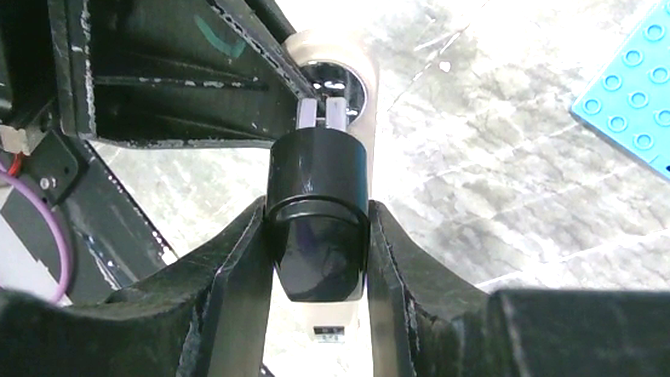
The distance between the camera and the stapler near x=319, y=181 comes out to 117 millimeters.
